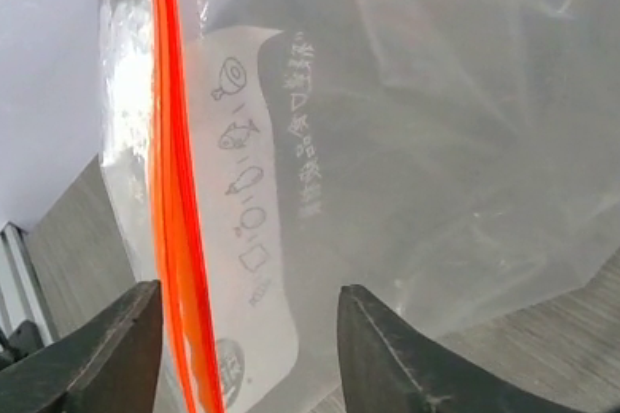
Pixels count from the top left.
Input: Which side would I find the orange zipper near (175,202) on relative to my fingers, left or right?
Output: Left.
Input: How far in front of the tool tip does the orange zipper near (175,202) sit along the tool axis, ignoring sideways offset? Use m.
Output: 0.021 metres.
